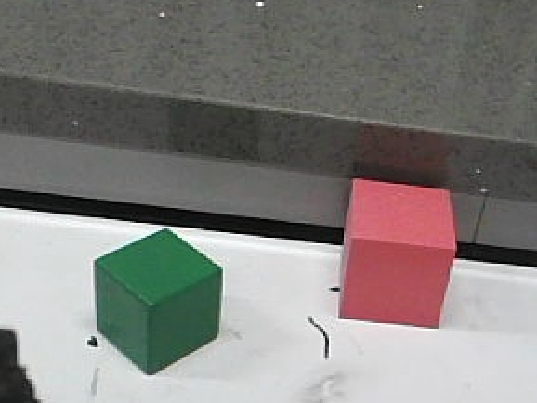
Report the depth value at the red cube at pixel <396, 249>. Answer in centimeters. 50.3 cm
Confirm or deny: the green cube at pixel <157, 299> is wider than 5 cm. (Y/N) Y
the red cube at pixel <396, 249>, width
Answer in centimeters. 6.1 cm
